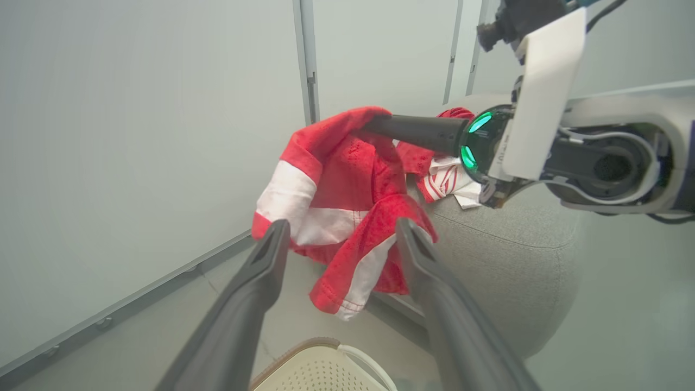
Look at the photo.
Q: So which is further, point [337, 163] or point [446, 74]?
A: point [446, 74]
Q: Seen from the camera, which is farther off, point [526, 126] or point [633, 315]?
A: point [633, 315]
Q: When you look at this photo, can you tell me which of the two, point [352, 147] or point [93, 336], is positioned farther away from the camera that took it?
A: point [93, 336]
